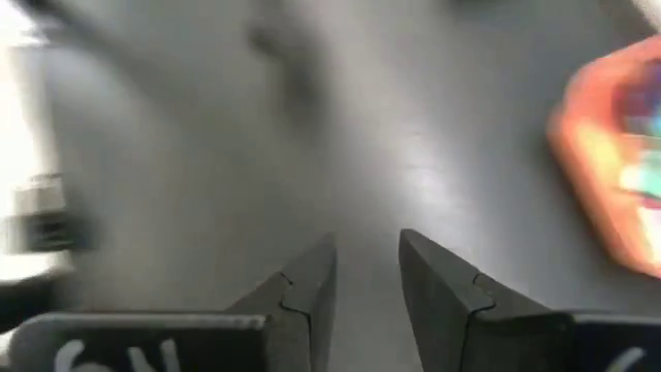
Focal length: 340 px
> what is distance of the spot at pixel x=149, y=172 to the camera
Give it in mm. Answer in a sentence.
From where the picture was taken, the spot at pixel x=149, y=172 is about 444 millimetres away.
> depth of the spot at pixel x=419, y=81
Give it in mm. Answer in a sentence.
Along the camera's viewing axis, the spot at pixel x=419, y=81 is 401 millimetres out.
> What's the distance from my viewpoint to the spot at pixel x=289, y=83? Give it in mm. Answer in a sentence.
The spot at pixel x=289, y=83 is at a depth of 432 millimetres.
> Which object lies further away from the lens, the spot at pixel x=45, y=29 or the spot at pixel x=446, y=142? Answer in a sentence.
Of the spot at pixel x=45, y=29 and the spot at pixel x=446, y=142, the one with the larger depth is the spot at pixel x=45, y=29.
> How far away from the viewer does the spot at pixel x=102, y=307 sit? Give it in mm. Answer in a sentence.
From the viewpoint of this photo, the spot at pixel x=102, y=307 is 415 millimetres away.
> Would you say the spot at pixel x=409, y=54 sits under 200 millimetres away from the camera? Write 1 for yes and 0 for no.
0
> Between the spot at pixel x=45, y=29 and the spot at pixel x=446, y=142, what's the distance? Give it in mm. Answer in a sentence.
As the crow flies, the spot at pixel x=45, y=29 to the spot at pixel x=446, y=142 is 648 millimetres.
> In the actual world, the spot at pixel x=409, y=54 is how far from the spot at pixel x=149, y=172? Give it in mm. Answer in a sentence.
The distance from the spot at pixel x=409, y=54 to the spot at pixel x=149, y=172 is 369 millimetres.
